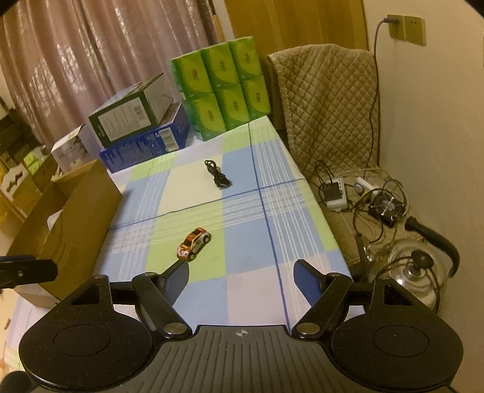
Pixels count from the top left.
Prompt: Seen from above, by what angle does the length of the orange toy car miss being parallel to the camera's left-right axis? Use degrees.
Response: 55°

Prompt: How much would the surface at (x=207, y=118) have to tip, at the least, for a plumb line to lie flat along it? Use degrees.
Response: 2°

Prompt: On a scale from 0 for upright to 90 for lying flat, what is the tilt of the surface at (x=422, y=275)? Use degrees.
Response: 58°

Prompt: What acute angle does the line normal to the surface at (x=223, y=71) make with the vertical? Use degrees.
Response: 90°

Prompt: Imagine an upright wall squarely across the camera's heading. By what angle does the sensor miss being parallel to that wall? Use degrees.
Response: 40°

